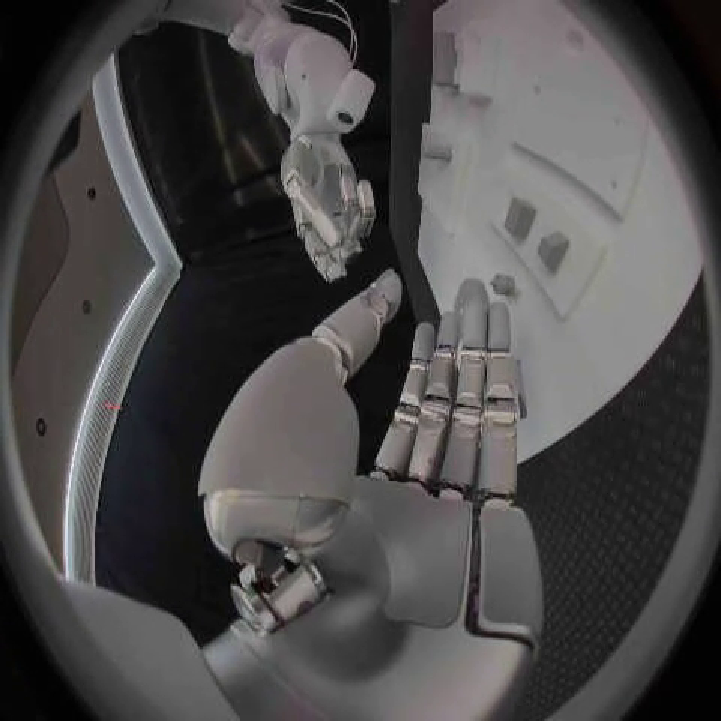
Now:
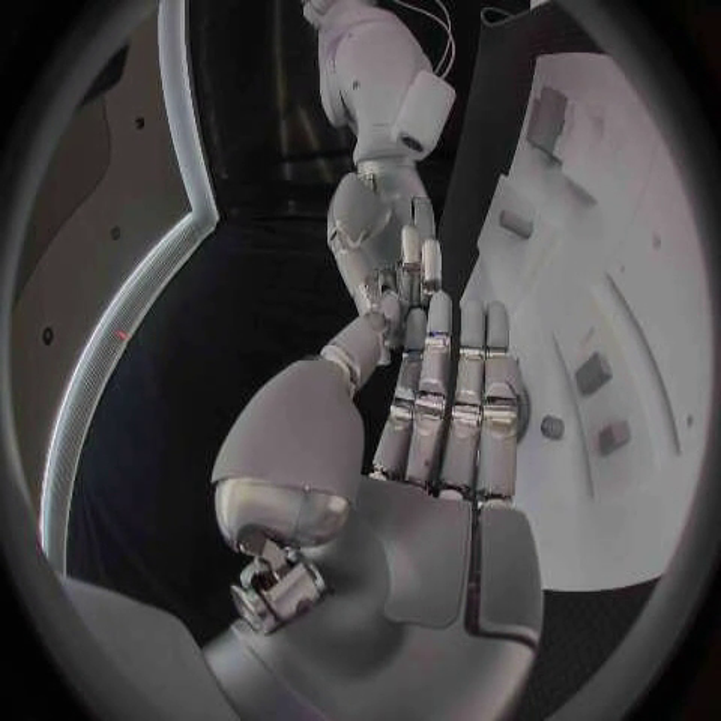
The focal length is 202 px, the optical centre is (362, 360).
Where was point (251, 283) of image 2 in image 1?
[225, 314]
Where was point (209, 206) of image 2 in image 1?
[171, 255]
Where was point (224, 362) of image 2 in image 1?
[214, 396]
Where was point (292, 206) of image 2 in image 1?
[250, 234]
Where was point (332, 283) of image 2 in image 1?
[302, 288]
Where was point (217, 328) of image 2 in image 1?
[201, 367]
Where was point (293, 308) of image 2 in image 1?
[270, 324]
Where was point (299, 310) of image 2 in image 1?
[275, 323]
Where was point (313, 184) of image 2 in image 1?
[266, 198]
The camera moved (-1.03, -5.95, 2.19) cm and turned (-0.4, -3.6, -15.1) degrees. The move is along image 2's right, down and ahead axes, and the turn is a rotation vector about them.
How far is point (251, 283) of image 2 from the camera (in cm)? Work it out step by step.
In image 1: (225, 314)
Lens distortion: too large to triangulate
Depth by eye ~ 105.8 cm
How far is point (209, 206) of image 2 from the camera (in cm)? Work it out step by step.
In image 1: (171, 255)
Lens distortion: too large to triangulate
Depth by eye ~ 118.6 cm
